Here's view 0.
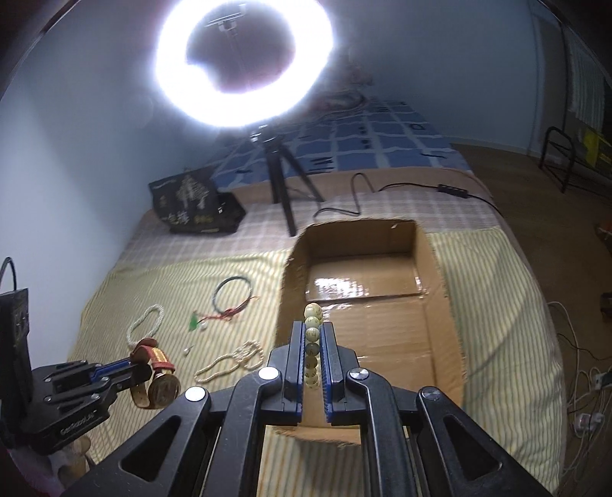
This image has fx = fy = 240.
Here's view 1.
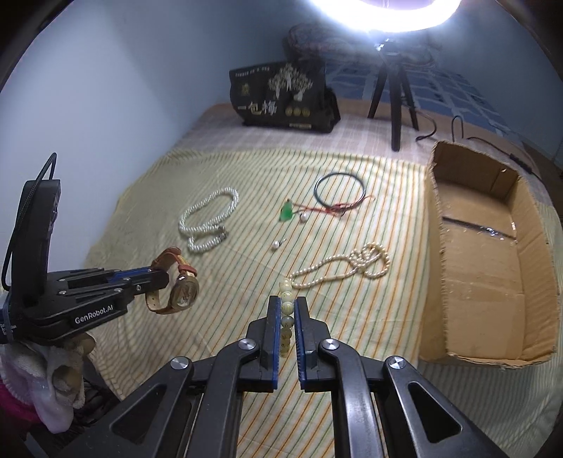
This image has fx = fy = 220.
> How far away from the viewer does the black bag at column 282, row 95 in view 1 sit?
352 mm
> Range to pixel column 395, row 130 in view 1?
304 mm
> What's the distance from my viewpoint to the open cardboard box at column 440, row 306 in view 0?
228 mm
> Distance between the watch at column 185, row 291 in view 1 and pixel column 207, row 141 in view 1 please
425 mm
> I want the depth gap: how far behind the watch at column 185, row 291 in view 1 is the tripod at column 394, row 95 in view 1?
98 mm
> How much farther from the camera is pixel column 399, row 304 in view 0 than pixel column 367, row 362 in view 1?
214 mm
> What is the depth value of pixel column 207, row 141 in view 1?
460 mm
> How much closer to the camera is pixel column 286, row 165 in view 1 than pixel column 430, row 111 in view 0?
854 mm
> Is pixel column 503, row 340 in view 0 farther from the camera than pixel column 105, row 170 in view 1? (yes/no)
no
